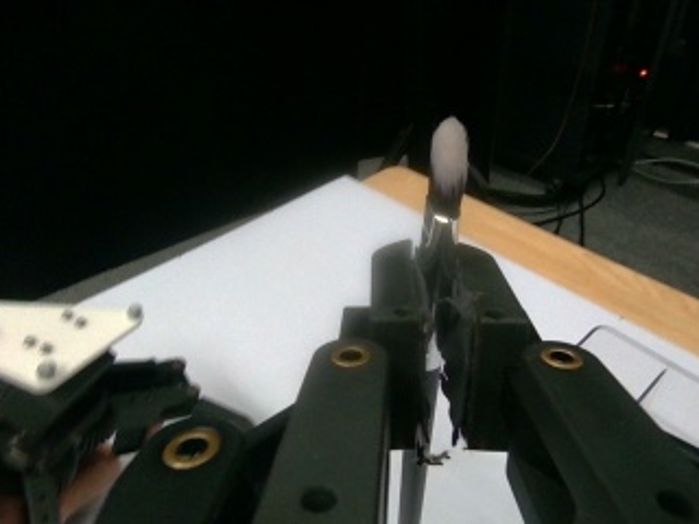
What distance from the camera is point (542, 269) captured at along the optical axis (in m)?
0.513

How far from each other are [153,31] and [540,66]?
1.086 m

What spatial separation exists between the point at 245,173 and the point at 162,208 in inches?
9.14

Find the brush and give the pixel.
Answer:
(448,153)

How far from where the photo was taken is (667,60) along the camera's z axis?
126.9 centimetres

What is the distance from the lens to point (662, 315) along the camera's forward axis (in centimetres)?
44.4

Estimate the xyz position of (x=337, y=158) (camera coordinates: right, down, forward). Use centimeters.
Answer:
(-3.4, -32.3, 148.3)

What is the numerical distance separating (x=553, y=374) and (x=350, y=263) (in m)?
0.455

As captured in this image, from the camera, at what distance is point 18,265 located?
97.4 centimetres

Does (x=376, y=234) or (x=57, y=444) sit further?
(x=376, y=234)

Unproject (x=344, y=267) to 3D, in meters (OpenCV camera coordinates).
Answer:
(-0.005, 0.006, 0.517)

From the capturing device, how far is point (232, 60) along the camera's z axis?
43.86 inches

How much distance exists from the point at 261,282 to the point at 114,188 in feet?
2.252

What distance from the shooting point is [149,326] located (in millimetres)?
474

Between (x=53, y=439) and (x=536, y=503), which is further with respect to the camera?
(x=53, y=439)

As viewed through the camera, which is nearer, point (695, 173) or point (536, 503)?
point (536, 503)

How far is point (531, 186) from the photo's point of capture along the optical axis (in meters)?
1.749

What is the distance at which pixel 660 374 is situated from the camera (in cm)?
26.3
